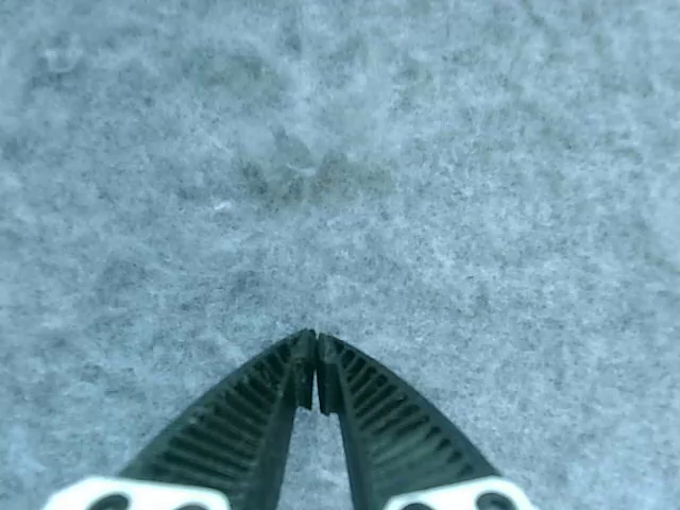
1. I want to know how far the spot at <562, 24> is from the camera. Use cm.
15.2
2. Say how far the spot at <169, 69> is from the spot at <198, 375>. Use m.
0.092
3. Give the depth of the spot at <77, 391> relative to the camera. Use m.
0.133
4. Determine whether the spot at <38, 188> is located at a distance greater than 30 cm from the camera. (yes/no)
No
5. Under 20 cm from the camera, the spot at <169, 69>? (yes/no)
Yes
